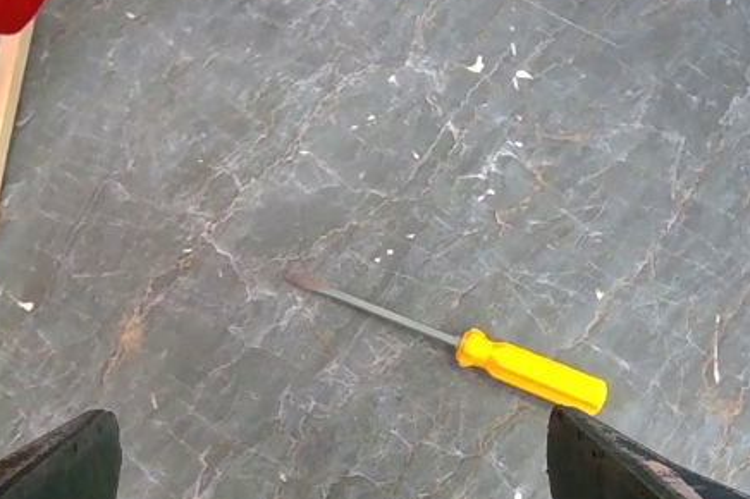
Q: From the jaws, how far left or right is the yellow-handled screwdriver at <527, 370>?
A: It comes to 88 millimetres to the right.
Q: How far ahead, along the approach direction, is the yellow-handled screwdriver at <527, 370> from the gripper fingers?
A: Roughly 119 millimetres ahead of the tips.
